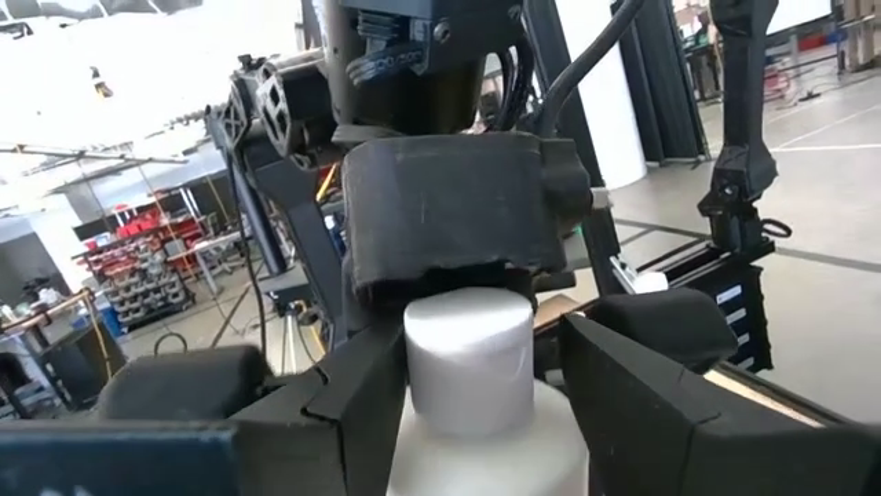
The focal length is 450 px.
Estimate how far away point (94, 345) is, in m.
3.626
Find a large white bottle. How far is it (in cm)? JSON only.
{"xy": [490, 441], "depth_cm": 9.6}
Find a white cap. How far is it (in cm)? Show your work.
Position in the image: (465, 324)
Endpoints: (468, 288), (471, 435)
Apparent size = √((471 − 468)² + (435 − 288)²) = 147 px
True size ≈ 3.2 cm
Depth = focal length × true size ÷ apparent size = 450 × 3.2 ÷ 147 = 9.8 cm
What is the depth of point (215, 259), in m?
5.151
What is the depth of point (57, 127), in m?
4.156
